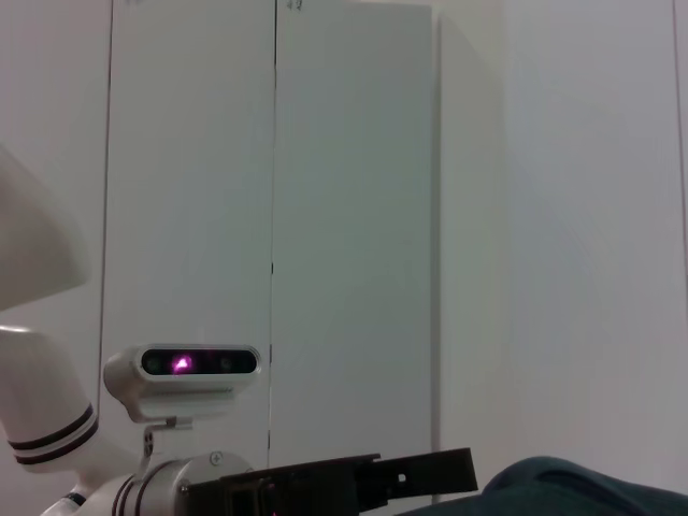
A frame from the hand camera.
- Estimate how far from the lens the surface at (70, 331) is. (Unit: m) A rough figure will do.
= 1.39
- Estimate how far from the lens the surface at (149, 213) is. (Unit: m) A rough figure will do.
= 1.43
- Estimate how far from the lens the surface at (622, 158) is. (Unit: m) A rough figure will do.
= 0.78
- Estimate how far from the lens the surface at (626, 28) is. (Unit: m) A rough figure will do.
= 0.77
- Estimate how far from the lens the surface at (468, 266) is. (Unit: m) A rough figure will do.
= 1.29
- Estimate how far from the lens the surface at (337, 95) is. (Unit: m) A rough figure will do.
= 1.48
